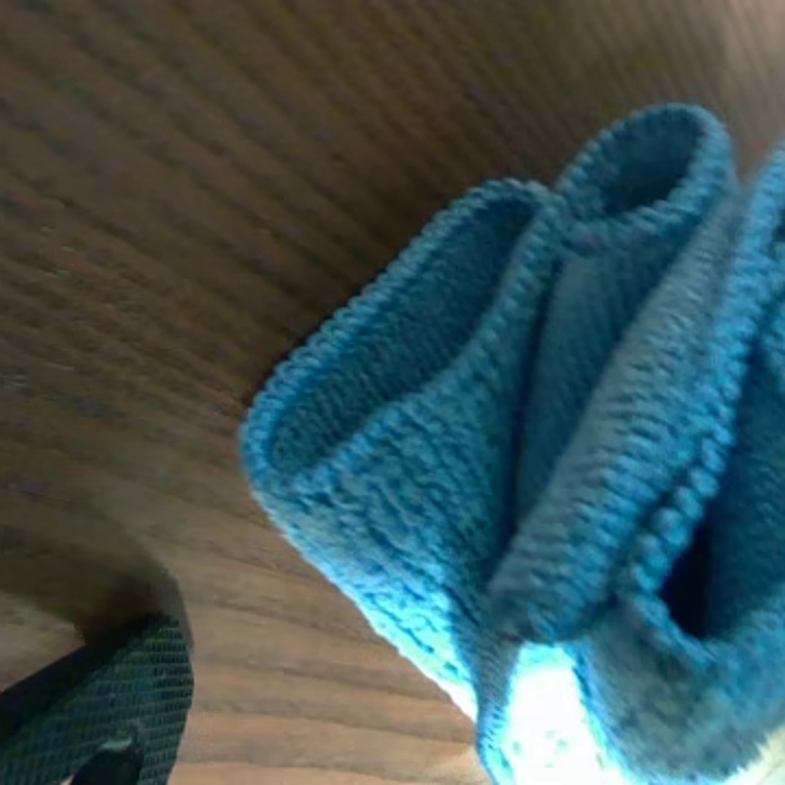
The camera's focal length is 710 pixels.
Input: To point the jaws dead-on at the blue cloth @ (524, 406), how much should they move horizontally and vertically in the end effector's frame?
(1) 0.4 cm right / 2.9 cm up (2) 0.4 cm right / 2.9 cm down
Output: (1)
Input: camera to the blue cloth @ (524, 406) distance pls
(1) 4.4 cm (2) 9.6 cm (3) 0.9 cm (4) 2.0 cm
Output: (2)
